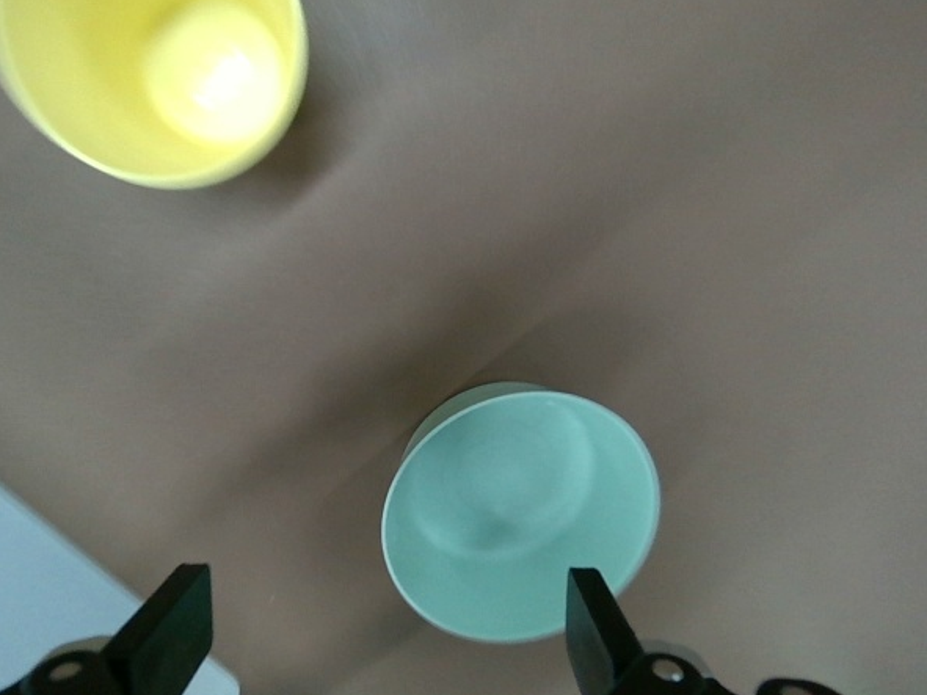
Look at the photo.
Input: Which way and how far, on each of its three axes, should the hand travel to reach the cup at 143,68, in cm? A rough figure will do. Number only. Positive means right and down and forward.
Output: (-9, -16, 6)
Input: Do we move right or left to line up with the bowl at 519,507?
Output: right
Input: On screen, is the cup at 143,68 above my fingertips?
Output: yes
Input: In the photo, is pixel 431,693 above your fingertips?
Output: no
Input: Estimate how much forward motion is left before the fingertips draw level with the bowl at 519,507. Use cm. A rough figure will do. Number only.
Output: 13
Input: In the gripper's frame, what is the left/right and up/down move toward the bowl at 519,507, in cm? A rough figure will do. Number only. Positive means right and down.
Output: (5, 3)
